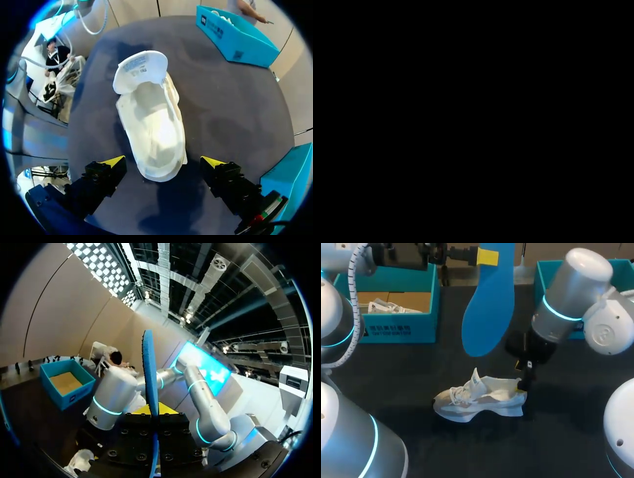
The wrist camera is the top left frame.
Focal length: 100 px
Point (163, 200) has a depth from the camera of 19 centimeters.
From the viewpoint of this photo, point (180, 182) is 20 centimeters away.
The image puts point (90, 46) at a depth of 125 centimeters.
